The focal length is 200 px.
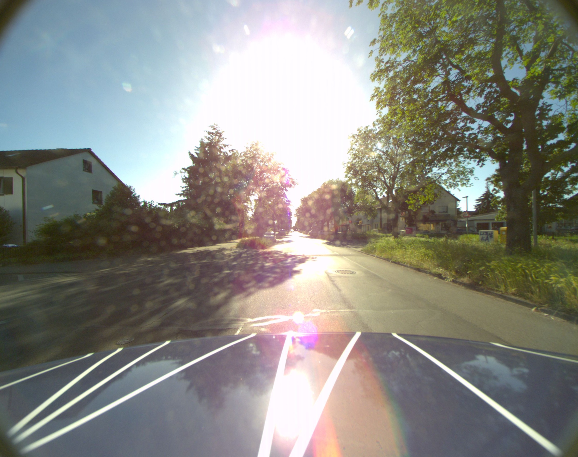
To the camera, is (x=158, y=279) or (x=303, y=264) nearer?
(x=158, y=279)

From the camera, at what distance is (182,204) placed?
84.1 feet

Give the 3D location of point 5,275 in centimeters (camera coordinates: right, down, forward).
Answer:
(-1232, 195, 879)

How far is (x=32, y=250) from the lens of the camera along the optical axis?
10680 mm

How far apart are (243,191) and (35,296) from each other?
1898 cm

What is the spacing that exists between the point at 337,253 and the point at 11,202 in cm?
2299

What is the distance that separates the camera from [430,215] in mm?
34493

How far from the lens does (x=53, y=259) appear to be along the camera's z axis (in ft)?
34.6

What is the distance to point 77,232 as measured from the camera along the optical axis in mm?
11267

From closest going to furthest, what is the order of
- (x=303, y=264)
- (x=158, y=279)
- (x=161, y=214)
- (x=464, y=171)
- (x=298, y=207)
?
(x=158, y=279)
(x=303, y=264)
(x=161, y=214)
(x=464, y=171)
(x=298, y=207)

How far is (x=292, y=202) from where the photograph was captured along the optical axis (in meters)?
41.8

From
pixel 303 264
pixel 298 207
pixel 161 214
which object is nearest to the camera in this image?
pixel 303 264

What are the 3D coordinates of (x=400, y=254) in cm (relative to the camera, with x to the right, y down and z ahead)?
(575, 124, 1054)

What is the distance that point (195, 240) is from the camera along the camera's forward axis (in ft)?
64.2

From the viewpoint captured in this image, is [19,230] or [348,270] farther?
[19,230]

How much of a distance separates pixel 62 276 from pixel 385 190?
18924mm

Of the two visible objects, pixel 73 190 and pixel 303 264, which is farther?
pixel 73 190

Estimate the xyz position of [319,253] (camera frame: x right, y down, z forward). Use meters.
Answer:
(2.09, 1.62, 14.31)

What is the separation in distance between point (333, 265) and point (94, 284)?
9.04 meters

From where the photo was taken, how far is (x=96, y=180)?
19.0m

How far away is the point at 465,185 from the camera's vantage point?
1386 centimetres

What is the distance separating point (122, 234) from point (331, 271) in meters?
12.7

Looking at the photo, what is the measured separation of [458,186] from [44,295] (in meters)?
20.8
